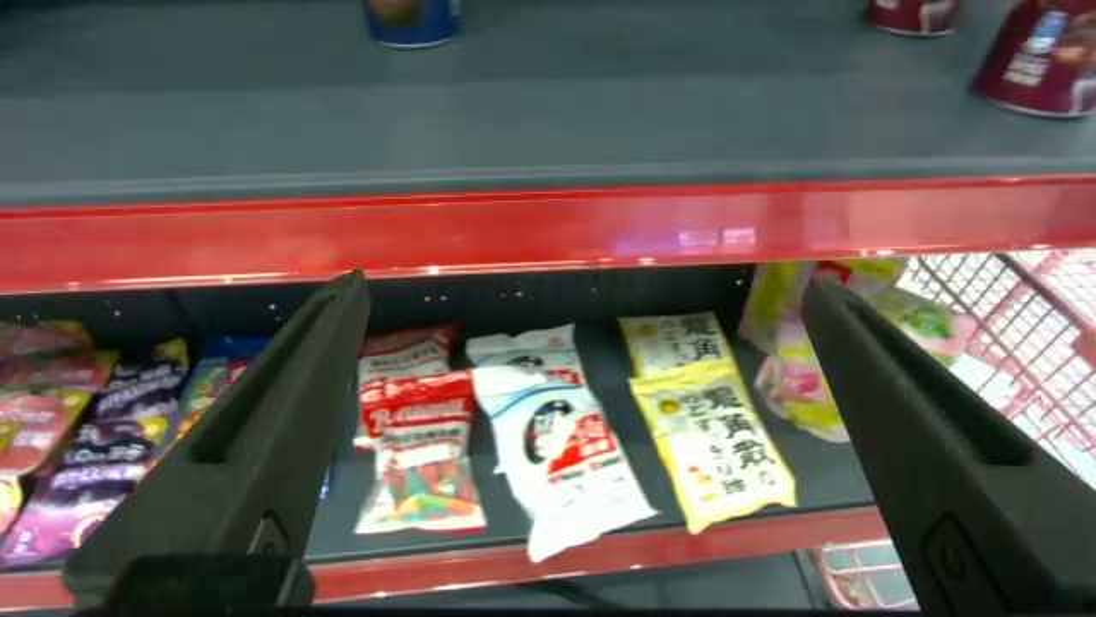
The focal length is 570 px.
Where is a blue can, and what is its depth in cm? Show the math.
Location: (413, 24)
Edge pixels: (369, 23), (458, 23)
Size in the image = 458 − 369 = 89 px
Physical size ≈ 6.0 cm
Distance from the camera = focal length × physical size ÷ size in the image = 570 × 6.0 ÷ 89 = 38.4 cm
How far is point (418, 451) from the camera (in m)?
0.578
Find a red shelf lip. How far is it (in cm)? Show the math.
Location: (261, 240)
Edge pixels: (546, 190), (549, 269)
Size in the image = √((549 − 546)² + (269 − 190)²) = 79 px
Physical size ≈ 3.8 cm
Distance from the camera = focal length × physical size ÷ size in the image = 570 × 3.8 ÷ 79 = 27.4 cm
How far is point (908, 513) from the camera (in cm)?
9.0
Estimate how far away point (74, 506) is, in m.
0.548
